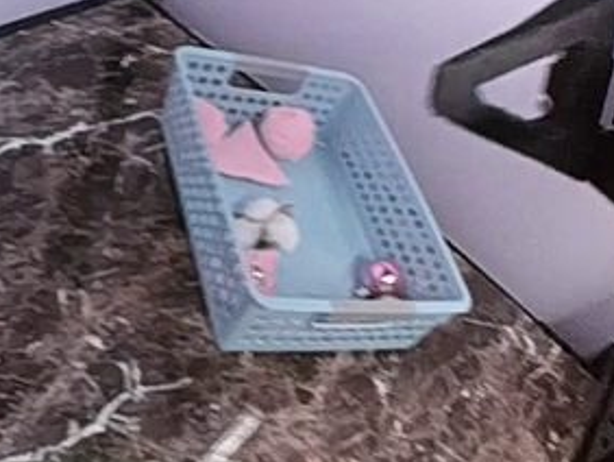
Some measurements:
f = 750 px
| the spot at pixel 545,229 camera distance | 82 cm |
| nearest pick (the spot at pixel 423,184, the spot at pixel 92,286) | The spot at pixel 92,286 |
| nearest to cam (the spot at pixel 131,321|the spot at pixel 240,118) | The spot at pixel 131,321 |
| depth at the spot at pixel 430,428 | 62 cm |
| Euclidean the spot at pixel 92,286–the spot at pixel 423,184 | 45 cm |
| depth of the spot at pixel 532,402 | 70 cm |
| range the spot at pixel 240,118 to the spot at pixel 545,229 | 36 cm |
